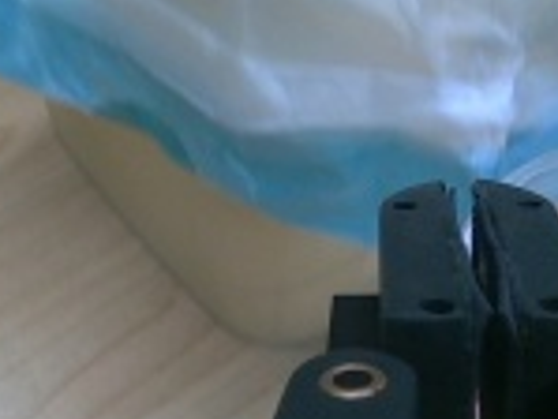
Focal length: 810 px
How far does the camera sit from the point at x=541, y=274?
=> 8.4 centimetres
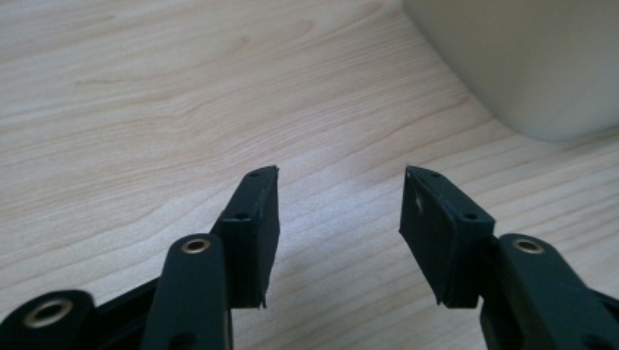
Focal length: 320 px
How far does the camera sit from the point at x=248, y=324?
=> 11.1 centimetres
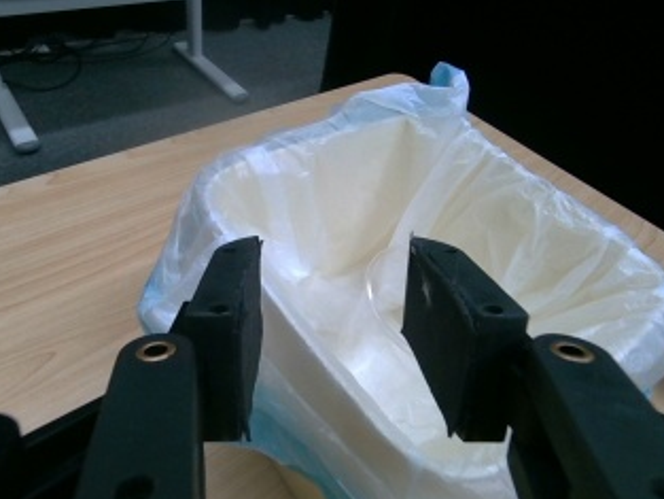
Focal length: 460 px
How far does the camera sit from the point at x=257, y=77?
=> 184.4 centimetres
